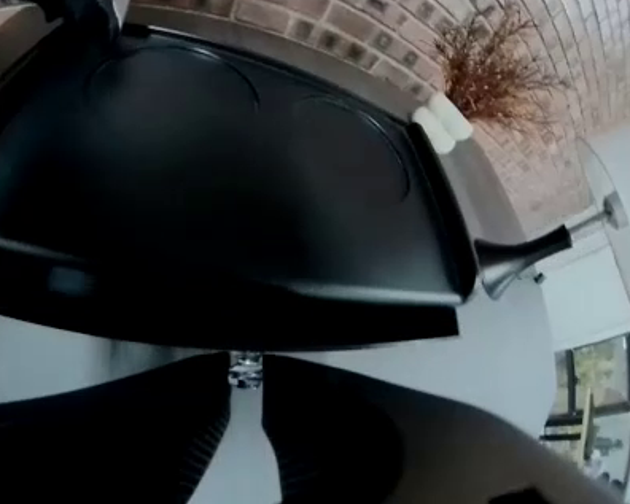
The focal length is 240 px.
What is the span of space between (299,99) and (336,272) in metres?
0.10

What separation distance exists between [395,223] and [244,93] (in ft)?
0.33

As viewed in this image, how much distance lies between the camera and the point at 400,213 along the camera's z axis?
5.11 inches

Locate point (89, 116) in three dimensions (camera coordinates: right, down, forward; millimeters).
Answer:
(-97, -63, 67)

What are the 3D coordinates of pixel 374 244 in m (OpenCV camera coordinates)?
(0.026, -0.003, 0.109)

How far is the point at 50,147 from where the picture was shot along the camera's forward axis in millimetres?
44

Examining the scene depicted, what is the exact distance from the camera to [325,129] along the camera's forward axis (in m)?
0.12

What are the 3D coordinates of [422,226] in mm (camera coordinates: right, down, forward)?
(61, -14, 138)

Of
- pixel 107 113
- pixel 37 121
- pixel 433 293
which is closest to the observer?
pixel 37 121

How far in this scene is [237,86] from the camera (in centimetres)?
10.3

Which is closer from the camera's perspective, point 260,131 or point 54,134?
point 54,134

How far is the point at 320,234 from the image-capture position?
0.09m

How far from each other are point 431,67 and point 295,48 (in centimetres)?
45.3

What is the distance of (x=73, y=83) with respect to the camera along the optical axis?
6.3 centimetres

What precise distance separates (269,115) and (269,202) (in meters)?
0.05

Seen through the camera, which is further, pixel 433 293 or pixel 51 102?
pixel 433 293

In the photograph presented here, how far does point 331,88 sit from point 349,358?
0.19 m

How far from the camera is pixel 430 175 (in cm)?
16.5

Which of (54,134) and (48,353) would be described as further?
(48,353)

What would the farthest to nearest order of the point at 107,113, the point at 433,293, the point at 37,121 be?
the point at 433,293 → the point at 107,113 → the point at 37,121

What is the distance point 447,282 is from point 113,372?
183 mm

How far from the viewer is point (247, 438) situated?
4.53 inches

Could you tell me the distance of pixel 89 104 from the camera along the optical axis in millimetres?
67
